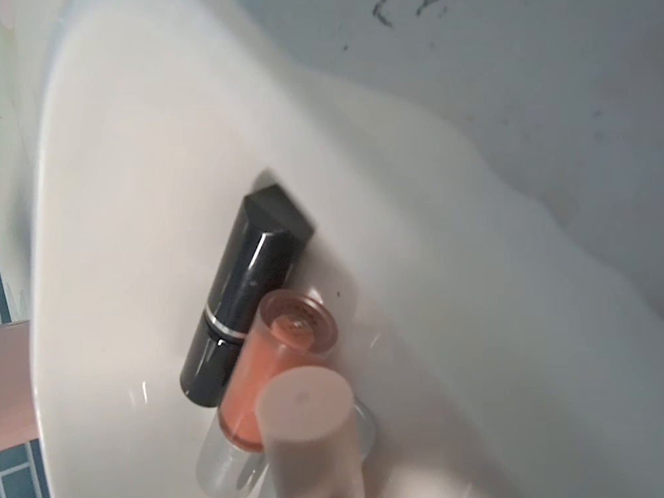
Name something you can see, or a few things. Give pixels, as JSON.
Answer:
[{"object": "pale pink lipstick", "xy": [312, 476]}]

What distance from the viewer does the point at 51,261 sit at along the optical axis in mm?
109

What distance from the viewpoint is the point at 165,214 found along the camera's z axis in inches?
4.63

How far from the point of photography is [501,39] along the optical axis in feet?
0.309

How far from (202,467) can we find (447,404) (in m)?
0.090

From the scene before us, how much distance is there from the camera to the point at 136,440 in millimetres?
150

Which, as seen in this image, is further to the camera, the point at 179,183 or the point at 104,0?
the point at 179,183

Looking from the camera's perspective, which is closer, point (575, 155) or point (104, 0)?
point (104, 0)

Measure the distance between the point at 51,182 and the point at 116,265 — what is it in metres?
0.035

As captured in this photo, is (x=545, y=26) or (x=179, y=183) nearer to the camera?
(x=545, y=26)

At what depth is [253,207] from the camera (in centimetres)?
11.9

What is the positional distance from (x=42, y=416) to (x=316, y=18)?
5.61 inches

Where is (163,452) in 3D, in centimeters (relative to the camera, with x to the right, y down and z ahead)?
(-6.3, 7.2, 15.5)

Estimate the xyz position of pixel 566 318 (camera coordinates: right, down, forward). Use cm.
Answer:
(4.3, 1.3, 8.9)

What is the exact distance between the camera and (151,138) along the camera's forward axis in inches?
3.77

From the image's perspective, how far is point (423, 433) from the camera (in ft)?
0.363

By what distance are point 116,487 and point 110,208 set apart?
0.324 feet

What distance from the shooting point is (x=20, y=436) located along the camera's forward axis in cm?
30.1
